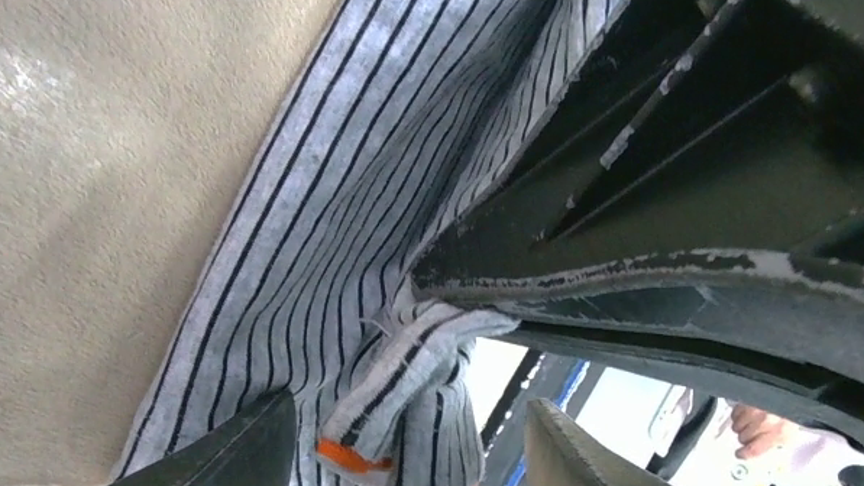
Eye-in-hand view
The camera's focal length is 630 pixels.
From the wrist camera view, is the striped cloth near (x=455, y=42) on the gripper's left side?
no

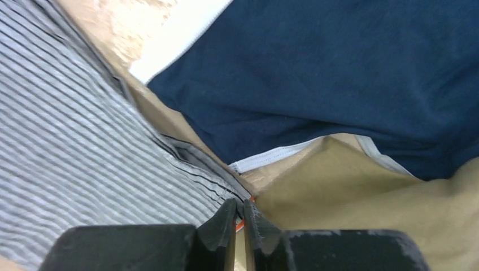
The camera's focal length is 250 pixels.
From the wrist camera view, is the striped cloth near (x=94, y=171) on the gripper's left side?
yes

